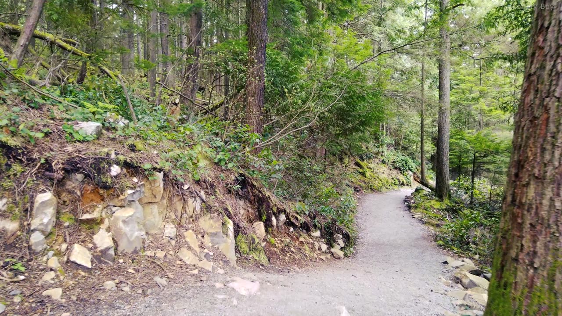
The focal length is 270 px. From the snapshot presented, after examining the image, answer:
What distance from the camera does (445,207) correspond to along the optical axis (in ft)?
38.0

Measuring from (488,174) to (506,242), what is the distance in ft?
45.1

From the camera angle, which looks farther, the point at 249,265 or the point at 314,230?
the point at 314,230

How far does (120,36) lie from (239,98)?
3.15 m

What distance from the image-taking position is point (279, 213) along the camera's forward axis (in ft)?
19.4

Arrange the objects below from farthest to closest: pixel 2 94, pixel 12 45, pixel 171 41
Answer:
pixel 171 41 → pixel 12 45 → pixel 2 94

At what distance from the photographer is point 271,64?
8.19m

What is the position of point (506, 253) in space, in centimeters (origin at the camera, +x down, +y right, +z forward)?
(73, 173, 205)

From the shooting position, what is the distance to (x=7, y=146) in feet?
9.10

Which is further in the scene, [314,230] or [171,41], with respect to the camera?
[171,41]

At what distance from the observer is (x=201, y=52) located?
29.0 ft

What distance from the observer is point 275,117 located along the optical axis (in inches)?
332

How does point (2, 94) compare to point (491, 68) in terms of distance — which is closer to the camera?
point (2, 94)

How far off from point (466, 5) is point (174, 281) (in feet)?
46.5

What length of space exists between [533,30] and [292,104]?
618 centimetres

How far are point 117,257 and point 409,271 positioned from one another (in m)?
5.35

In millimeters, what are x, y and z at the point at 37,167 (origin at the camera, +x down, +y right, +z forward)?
(101, -2608, 2863)

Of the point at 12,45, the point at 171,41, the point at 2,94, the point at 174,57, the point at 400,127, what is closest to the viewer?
the point at 2,94

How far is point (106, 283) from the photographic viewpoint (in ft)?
8.78

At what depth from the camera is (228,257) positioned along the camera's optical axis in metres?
4.14

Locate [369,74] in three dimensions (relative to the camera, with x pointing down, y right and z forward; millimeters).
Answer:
(-2969, 3173, 9539)

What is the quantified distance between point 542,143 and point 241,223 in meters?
4.12

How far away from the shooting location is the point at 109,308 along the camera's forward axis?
7.81ft
